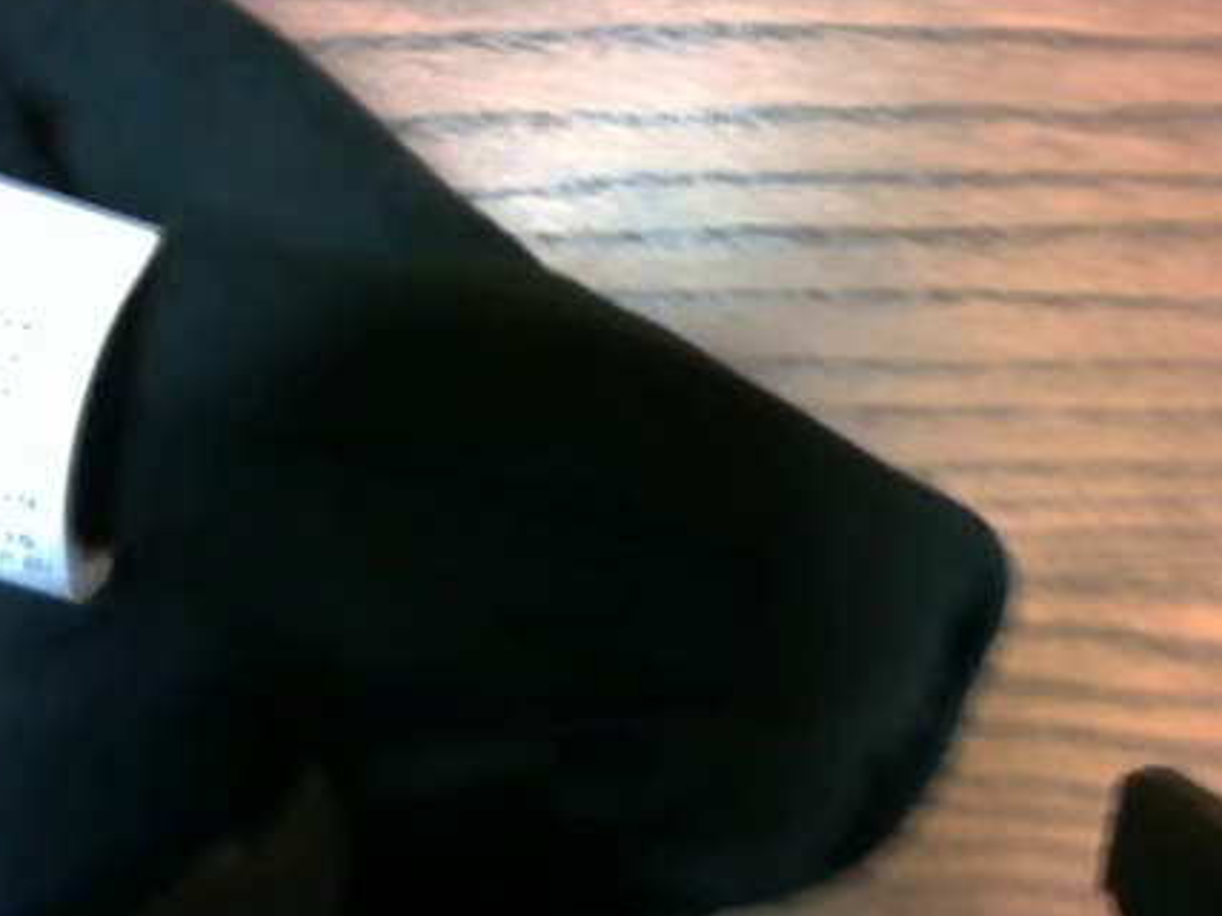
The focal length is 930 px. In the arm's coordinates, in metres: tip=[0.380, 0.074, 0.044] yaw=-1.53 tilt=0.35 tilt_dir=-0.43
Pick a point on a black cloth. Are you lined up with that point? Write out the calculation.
Black cloth: pixel (525, 579)
Spot straight below the gripper: (674, 672)
Offset right in the image ≈ -0.022 m
Offset up in the image ≈ 0.015 m
Image right, in the arm's axes = (cos(yaw), sin(yaw)) = (cos(-1.53), sin(-1.53)) = (0.041, -0.999)
Image up, in the arm's axes = (-sin(yaw), cos(yaw)) = (0.999, 0.041)
Move = offset right × image right + offset up × image up = -0.022 × (0.041, -0.999) + 0.015 × (0.999, 0.041) = (0.014, 0.023) m
Target = tip + move = (0.380, 0.074) + (0.014, 0.023) = (0.394, 0.097) m
Length of the move = √(0.014² + 0.023²) = 0.027 m
Lined up (within 0.02 m)? 0.027 ≥ 0.02, so no
